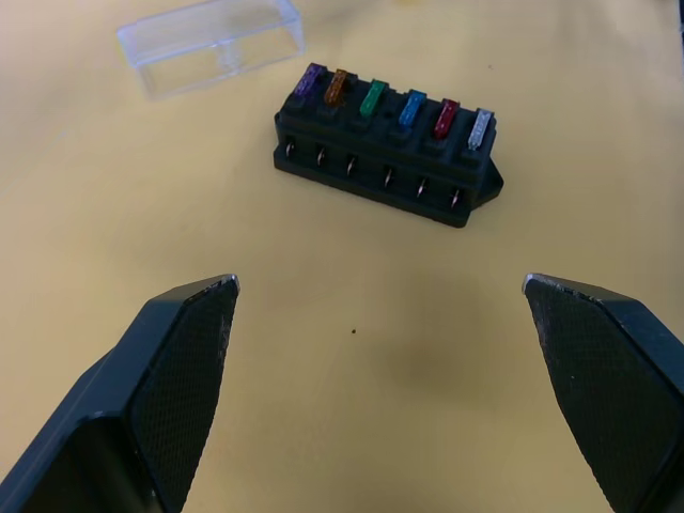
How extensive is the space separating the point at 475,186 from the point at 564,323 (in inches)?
3.71

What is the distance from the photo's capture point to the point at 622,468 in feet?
0.219

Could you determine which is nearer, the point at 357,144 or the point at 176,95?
the point at 357,144

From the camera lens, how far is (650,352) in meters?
0.063

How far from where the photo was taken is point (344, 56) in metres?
0.234

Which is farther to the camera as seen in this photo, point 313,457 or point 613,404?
point 313,457

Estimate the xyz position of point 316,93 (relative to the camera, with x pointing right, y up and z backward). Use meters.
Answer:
(-0.010, 0.069, -0.182)

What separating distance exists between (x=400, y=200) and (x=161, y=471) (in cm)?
14.0

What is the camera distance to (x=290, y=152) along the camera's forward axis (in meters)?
0.187

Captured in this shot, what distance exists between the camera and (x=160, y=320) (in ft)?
0.228

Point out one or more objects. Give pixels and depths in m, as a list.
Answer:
- small translucent fuses (412, 109): 0.170 m

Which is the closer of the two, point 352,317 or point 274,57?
point 352,317

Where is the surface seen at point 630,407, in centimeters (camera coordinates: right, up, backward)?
(4.6, -2.4, -6.5)

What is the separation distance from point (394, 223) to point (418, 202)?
0.046ft

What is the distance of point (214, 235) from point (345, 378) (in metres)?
0.085

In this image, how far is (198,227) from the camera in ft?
0.592

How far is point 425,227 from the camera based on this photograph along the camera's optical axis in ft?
0.600

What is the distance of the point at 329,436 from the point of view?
12.2 cm
